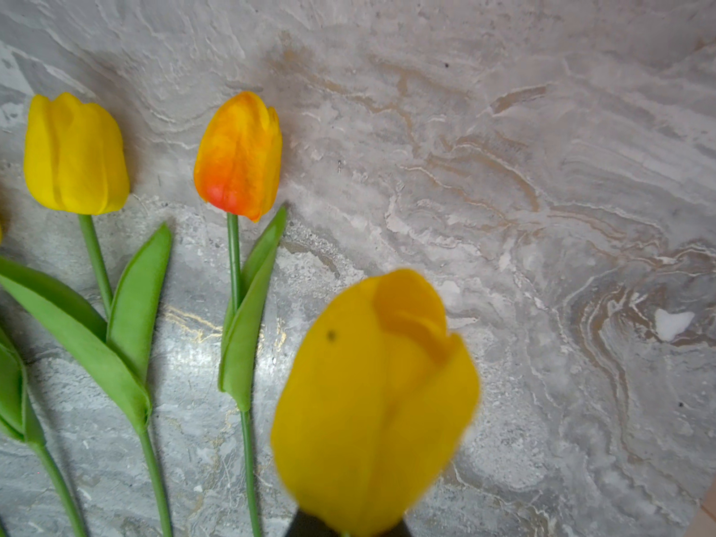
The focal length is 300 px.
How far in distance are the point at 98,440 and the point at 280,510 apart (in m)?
0.127

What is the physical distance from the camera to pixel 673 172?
0.149 metres

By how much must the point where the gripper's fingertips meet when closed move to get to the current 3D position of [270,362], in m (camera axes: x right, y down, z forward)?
(-0.050, 0.002, 0.079)

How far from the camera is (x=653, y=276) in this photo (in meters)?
0.164

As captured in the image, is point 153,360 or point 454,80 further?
point 153,360

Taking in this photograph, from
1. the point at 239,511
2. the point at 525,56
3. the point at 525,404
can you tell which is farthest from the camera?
the point at 239,511

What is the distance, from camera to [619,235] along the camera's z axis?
0.157m

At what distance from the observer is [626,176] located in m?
0.149

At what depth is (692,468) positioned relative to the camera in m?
0.203

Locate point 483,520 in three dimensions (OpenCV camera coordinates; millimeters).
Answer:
(87, 163, 213)

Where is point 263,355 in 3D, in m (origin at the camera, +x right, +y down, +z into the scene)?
(-0.055, 0.047, 0.173)

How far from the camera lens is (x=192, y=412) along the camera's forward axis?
185 mm

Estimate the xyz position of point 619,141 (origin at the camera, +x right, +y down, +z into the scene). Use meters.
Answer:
(0.123, -0.056, 0.144)

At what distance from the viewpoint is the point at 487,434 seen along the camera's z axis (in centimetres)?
19.2

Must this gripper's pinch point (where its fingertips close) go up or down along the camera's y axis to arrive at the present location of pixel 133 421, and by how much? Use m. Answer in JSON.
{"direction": "down", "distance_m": 0.034}

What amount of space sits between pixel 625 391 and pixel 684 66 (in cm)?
16.0

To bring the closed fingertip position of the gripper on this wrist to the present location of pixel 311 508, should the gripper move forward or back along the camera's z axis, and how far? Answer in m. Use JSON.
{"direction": "back", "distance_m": 0.025}

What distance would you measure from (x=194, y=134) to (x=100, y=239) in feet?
0.246

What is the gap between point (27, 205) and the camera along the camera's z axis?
147 mm

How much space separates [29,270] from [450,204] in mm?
199

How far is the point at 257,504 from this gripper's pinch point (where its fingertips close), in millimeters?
166

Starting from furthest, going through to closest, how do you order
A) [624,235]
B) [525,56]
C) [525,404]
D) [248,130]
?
[525,404] → [624,235] → [525,56] → [248,130]

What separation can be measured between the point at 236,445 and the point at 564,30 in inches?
10.60

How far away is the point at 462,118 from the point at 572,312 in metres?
0.116

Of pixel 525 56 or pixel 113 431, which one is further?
pixel 113 431

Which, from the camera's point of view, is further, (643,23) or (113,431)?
(113,431)

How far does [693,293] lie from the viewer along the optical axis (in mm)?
167
